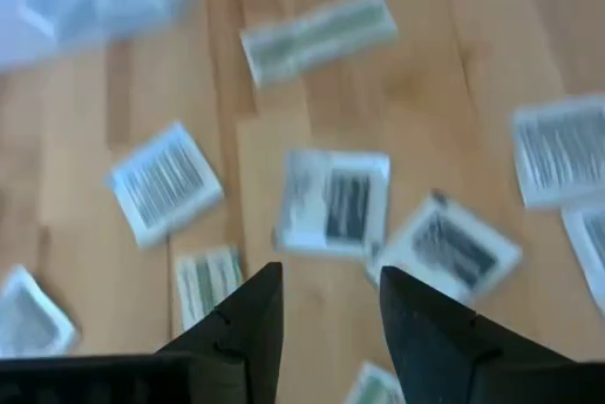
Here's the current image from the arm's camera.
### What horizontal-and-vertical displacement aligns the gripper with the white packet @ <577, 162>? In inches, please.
Correction is 4.9 inches to the right and 0.7 inches up.

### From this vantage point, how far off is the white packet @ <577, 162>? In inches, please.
Estimated at 7.2 inches.

